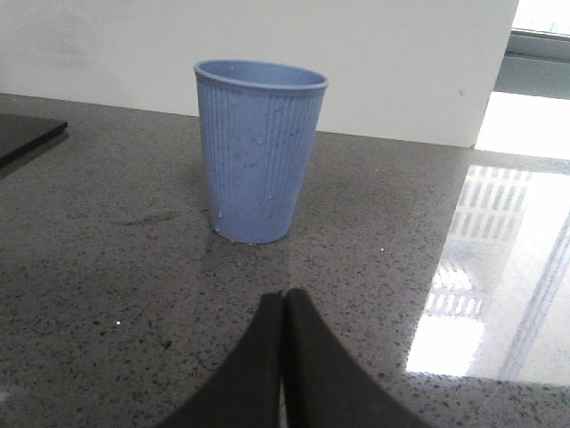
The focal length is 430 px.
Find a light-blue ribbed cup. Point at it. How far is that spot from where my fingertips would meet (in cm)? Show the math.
Where the fingertips would meet: pixel (290, 323), depth ≈ 11.7 cm
Light-blue ribbed cup: pixel (258, 152), depth ≈ 25.1 cm
Ahead = object depth - fingertip depth = 25.1 - 11.7 = 13.4 cm
Right of the fingertips ≈ -1.8 cm
Down from the fingertips ≈ -6.2 cm
Distance = √(ahead² + right² + down²) = √(13.4² + (-1.8)² + (-6.2)²) = 14.9 cm
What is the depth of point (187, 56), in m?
0.517
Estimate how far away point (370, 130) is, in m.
0.547
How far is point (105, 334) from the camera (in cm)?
20.4
